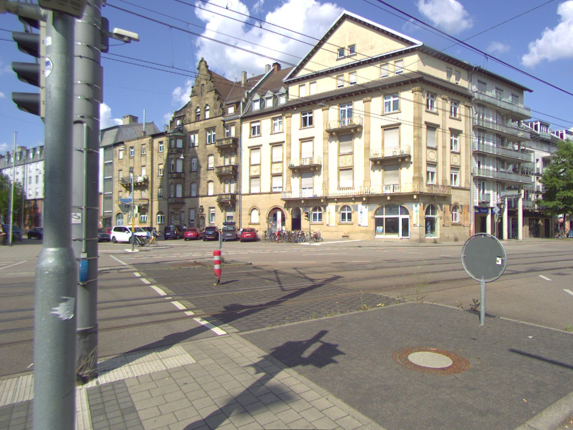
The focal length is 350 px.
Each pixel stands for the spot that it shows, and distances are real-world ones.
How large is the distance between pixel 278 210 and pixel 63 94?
42177mm

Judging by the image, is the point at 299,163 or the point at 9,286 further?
the point at 299,163

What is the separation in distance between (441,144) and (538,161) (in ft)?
105

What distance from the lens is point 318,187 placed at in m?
40.2

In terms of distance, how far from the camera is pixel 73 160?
3259 mm

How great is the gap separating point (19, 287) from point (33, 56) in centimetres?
858

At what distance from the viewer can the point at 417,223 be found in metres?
33.9

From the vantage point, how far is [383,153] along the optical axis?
35.8 m

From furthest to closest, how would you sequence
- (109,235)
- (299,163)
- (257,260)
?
(299,163) > (109,235) > (257,260)

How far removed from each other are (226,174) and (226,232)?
441 inches

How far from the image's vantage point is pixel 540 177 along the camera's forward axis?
49.6m

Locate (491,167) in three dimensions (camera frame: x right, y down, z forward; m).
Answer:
(24.64, -5.45, 41.61)

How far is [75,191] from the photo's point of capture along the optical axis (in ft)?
10.4

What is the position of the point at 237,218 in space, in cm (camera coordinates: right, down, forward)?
(-637, 44, 4696)

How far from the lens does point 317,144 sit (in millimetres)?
40485

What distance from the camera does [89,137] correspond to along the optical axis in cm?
334

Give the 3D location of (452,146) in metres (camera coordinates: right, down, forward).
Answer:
(18.05, -7.15, 37.87)

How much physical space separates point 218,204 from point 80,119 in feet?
149

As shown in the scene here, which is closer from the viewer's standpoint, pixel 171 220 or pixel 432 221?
pixel 432 221

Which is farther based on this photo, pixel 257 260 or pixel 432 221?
pixel 432 221

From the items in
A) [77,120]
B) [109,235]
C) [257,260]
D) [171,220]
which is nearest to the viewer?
[77,120]

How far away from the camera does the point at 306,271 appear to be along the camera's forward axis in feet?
35.3

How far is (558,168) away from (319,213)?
35.1 meters
